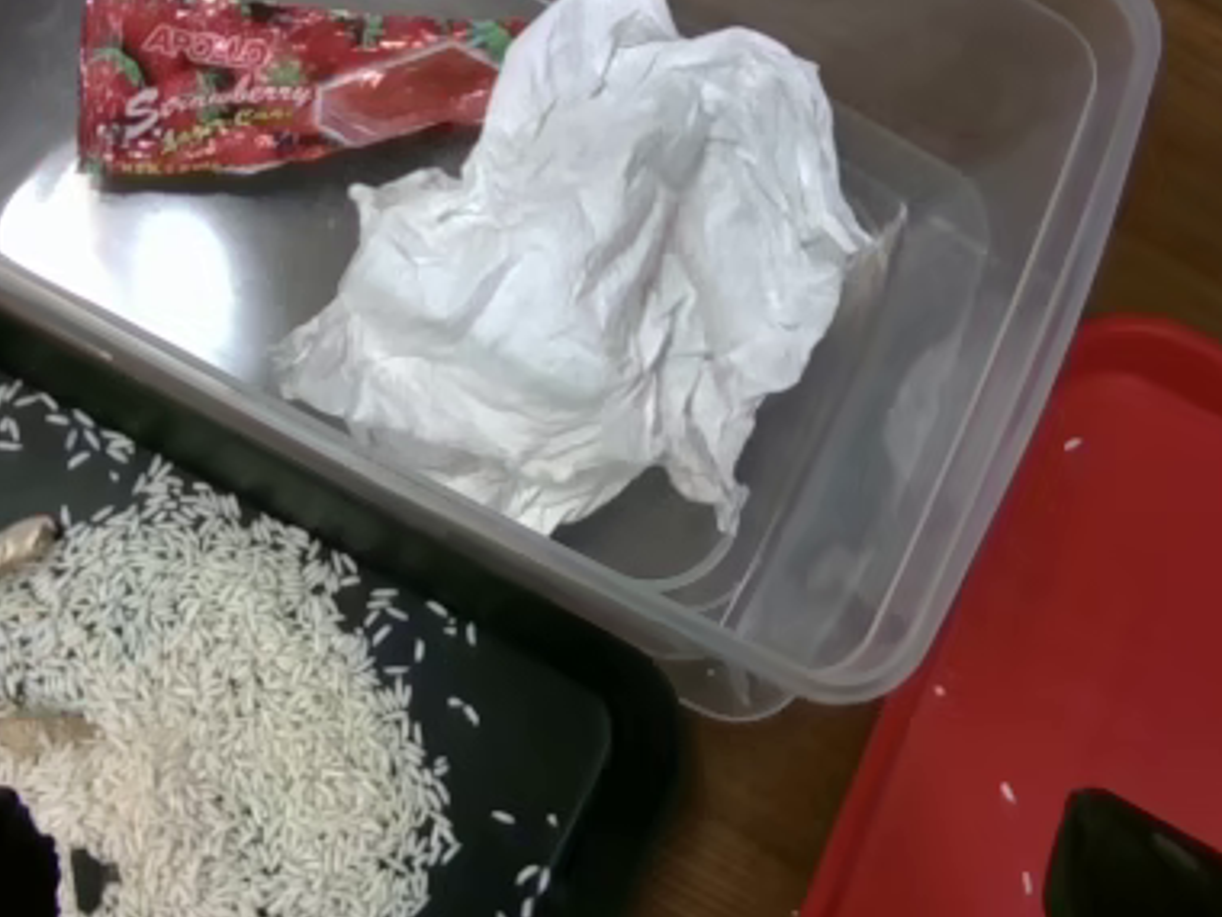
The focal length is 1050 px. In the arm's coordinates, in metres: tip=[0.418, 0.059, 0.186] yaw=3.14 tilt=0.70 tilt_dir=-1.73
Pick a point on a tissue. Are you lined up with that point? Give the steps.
Tissue: pixel (590, 294)
Spot straight below the gripper: (452, 762)
Gap right in the picture ~ 0.029 m
Gap up in the picture ~ 0.117 m
Picture right, in the arm's axes = (cos(yaw), sin(yaw)) = (cos(3.14), sin(3.14)) = (-1.000, 0.002)
Picture up, in the arm's axes = (-sin(yaw), cos(yaw)) = (-0.002, -1.000)
Move = gap right * picture right + gap up * picture up = 0.029 * (-1.000, 0.002) + 0.117 * (-0.002, -1.000) = (-0.029, -0.117) m
New position = tip + move = (0.418, 0.059) + (-0.029, -0.117) = (0.389, -0.058) m
Length of the move = sqrt((-0.029)**2 + (-0.117)**2) = 0.121 m
Lined up (within 0.02 m)? 0.121 >= 0.02, so no
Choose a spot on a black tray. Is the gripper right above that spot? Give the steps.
Black tray: pixel (567, 760)
Spot straight below the gripper: (452, 762)
Gap right in the picture ~ 0.031 m
Gap up in the picture ~ 0.001 m
Picture right, in the arm's axes = (cos(yaw), sin(yaw)) = (cos(3.14), sin(3.14)) = (-1.000, 0.002)
Picture up, in the arm's axes = (-sin(yaw), cos(yaw)) = (-0.002, -1.000)
Move = gap right * picture right + gap up * picture up = 0.031 * (-1.000, 0.002) + 0.001 * (-0.002, -1.000) = (-0.031, -0.001) m
New position = tip + move = (0.418, 0.059) + (-0.031, -0.001) = (0.387, 0.058) m
Length of the move = sqrt((-0.031)**2 + (-0.001)**2) = 0.031 m
Lined up (within 0.02 m)? 0.031 >= 0.02, so no
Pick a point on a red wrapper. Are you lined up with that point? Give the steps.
Red wrapper: pixel (233, 85)
Spot straight below the gripper: (452, 762)
Gap right in the picture ~ -0.070 m
Gap up in the picture ~ 0.189 m
Picture right, in the arm's axes = (cos(yaw), sin(yaw)) = (cos(3.14), sin(3.14)) = (-1.000, 0.002)
Picture up, in the arm's axes = (-sin(yaw), cos(yaw)) = (-0.002, -1.000)
Move = gap right * picture right + gap up * picture up = -0.070 * (-1.000, 0.002) + 0.189 * (-0.002, -1.000) = (0.070, -0.189) m
New position = tip + move = (0.418, 0.059) + (0.070, -0.189) = (0.488, -0.130) m
Length of the move = sqrt(0.070**2 + (-0.189)**2) = 0.202 m
Lined up (within 0.02 m)? 0.202 >= 0.02, so no
